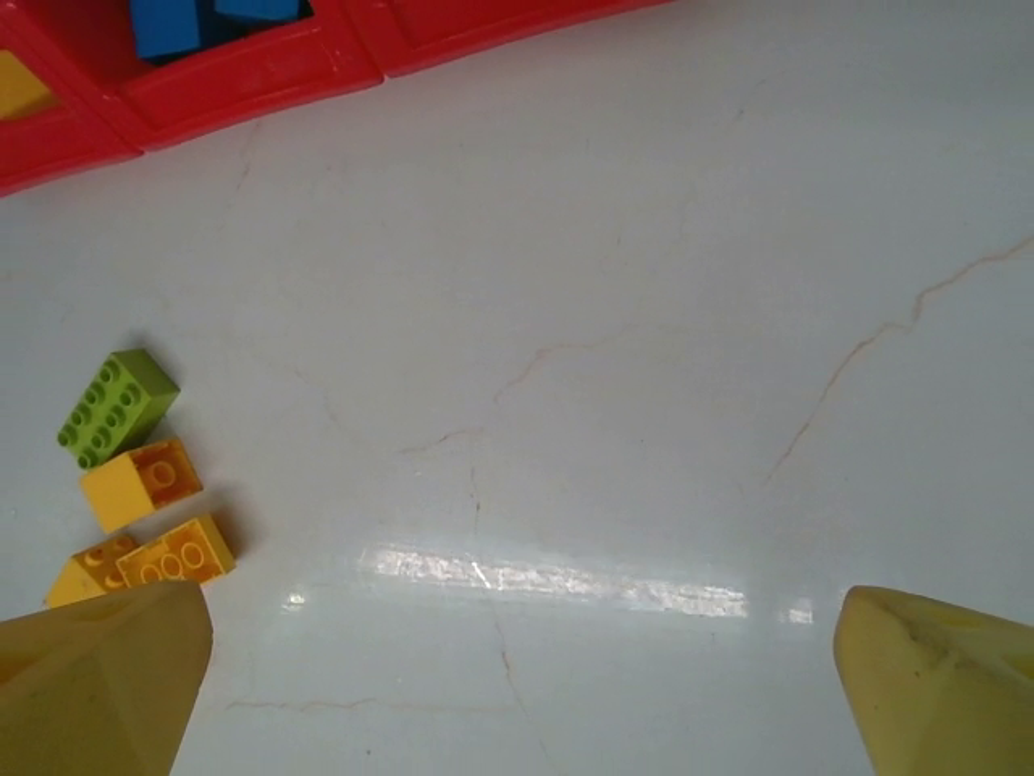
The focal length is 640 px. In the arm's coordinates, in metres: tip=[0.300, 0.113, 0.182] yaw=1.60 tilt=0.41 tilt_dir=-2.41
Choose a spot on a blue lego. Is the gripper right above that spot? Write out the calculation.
Blue lego: at (170, 28)
Spot straight below the gripper: (635, 407)
Gap right in the image ≈ -0.186 m
Gap up in the image ≈ 0.150 m
Image right, in the arm's axes = (cos(yaw), sin(yaw)) = (cos(1.60), sin(1.60)) = (-0.029, 1.000)
Image up, in the arm's axes = (-sin(yaw), cos(yaw)) = (-1.000, -0.029)
Move = gap right · image right + gap up · image up = -0.186 · (-0.029, 1.000) + 0.150 · (-1.000, -0.029) = (-0.145, -0.190) m
New position = tip + move = (0.300, 0.113) + (-0.145, -0.190) = (0.155, -0.077) m
Distance to move = √((-0.145)² + (-0.190)²) = 0.239 m
Lined up (within 0.02 m)? 0.239 ≥ 0.02, so no
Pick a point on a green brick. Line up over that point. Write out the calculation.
Green brick: at (117, 413)
Spot straight below the gripper: (635, 407)
Gap right in the image ≈ -0.249 m
Gap up in the image ≈ -0.013 m
Image right, in the arm's axes = (cos(yaw), sin(yaw)) = (cos(1.60), sin(1.60)) = (-0.029, 1.000)
Image up, in the arm's axes = (-sin(yaw), cos(yaw)) = (-1.000, -0.029)
Move = gap right · image right + gap up · image up = -0.249 · (-0.029, 1.000) + (-0.013) · (-1.000, -0.029) = (0.020, -0.249) m
New position = tip + move = (0.300, 0.113) + (0.020, -0.249) = (0.320, -0.136) m
Distance to move = √(0.020² + (-0.249)²) = 0.250 m
Lined up already (within 0.02 m)? 0.250 ≥ 0.02, so no
